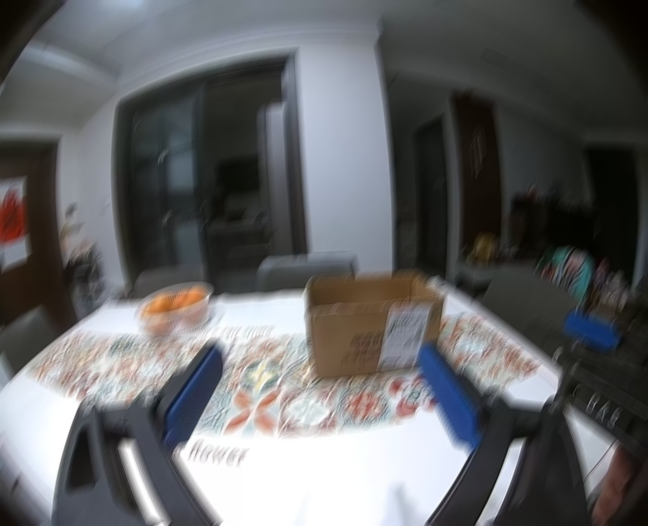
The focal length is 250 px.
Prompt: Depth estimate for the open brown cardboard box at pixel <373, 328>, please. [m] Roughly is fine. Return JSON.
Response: {"estimate_m": 0.39}

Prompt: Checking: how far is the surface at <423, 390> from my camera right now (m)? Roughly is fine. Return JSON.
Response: {"estimate_m": 0.37}

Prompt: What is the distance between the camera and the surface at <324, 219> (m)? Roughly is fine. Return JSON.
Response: {"estimate_m": 1.60}

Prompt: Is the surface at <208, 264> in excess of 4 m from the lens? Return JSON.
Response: {"estimate": false}

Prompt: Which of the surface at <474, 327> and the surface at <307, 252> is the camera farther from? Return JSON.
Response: {"estimate": "surface at <307, 252>"}

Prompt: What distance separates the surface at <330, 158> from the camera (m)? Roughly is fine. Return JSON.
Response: {"estimate_m": 1.48}

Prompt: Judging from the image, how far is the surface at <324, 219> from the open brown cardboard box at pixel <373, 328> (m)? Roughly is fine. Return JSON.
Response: {"estimate_m": 1.29}

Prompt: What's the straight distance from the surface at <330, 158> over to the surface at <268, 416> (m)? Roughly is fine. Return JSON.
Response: {"estimate_m": 1.51}

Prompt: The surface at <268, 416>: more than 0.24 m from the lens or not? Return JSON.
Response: {"estimate": true}

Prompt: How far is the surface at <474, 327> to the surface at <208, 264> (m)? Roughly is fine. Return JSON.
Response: {"estimate_m": 1.73}

